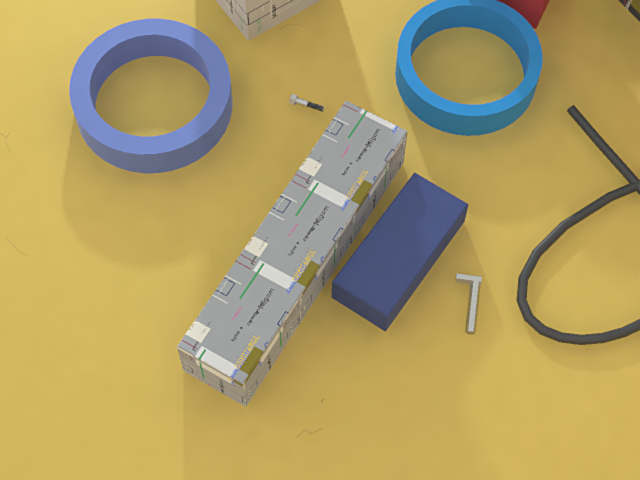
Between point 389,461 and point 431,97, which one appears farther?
point 431,97

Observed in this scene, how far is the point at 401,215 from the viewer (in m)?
0.762

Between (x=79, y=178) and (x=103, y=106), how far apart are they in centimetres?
5.4

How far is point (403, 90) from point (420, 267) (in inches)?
5.21

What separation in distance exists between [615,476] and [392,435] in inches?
5.01

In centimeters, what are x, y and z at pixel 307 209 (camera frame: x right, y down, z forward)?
(-0.7, -1.8, 74.6)

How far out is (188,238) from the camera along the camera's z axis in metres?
0.782

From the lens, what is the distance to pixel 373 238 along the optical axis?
756 mm

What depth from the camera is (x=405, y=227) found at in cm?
75.9

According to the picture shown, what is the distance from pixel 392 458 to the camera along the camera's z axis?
0.722 meters

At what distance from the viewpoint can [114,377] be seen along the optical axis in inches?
29.24

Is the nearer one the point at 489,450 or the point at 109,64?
the point at 489,450

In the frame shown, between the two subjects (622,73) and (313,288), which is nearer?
(313,288)

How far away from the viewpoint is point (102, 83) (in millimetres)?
831

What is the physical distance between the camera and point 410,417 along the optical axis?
0.733 m

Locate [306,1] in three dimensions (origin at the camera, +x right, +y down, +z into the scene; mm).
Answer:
(-9, -159, 851)

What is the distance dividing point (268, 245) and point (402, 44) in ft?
0.568
